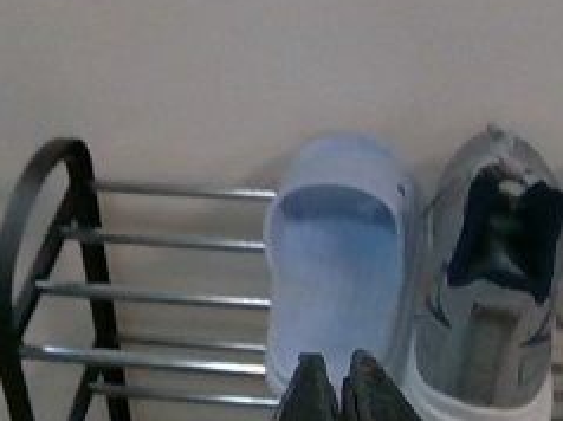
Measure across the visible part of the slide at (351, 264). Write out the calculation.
Actual span ≈ 9.2 cm
Opposite edges: (268, 264), (415, 264)
Span in pixels = 415 − 268 = 147 px
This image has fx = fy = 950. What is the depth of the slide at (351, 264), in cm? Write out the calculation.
Depth = focal length × actual span / span in pixels = 950 × 9.2 / 147 = 59.5 cm
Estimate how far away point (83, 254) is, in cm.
74.4
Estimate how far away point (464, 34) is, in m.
0.646
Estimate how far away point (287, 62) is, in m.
0.670
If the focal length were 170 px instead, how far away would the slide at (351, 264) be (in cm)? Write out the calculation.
Depth = focal length × actual span / span in pixels = 170 × 9.2 / 147 = 10.6 cm
